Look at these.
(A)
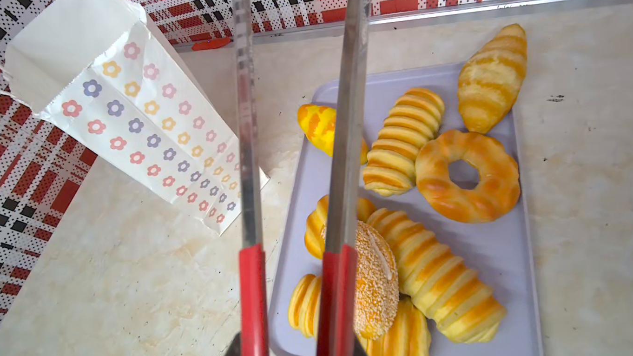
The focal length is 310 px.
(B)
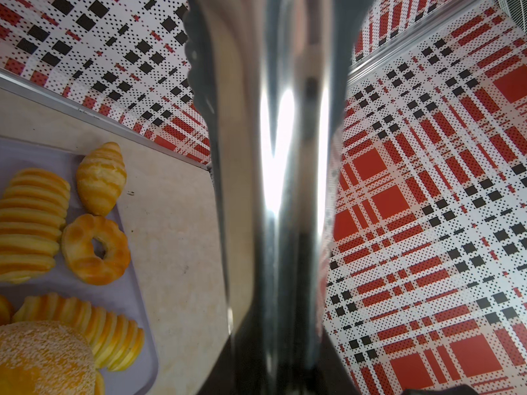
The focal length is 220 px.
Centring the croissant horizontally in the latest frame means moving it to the right.
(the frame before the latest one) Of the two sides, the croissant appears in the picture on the right.
